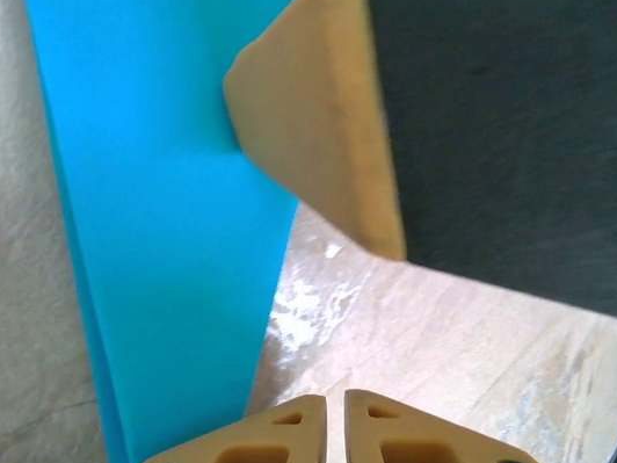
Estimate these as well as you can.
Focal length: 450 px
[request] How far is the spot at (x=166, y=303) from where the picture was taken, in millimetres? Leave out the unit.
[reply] 80
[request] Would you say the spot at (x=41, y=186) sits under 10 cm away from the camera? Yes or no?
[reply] yes
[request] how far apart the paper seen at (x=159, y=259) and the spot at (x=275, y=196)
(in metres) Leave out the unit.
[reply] 0.025
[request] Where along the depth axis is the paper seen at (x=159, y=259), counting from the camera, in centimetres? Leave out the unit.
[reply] 7.8
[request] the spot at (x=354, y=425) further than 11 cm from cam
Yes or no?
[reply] no
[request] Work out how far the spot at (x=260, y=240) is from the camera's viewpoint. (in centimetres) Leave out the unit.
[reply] 9.0
